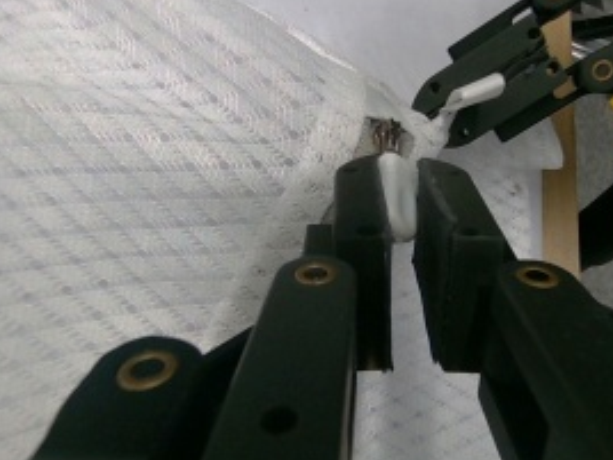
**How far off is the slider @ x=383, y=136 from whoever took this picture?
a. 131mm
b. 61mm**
a.

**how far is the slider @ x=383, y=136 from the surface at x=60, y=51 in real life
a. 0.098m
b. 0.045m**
a.

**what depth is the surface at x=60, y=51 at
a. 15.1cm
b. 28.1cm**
a.

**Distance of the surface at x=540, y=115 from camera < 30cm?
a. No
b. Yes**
b.

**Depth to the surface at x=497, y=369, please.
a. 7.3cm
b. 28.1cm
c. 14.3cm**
a.

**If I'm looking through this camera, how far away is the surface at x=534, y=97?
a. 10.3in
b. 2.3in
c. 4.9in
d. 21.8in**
c.

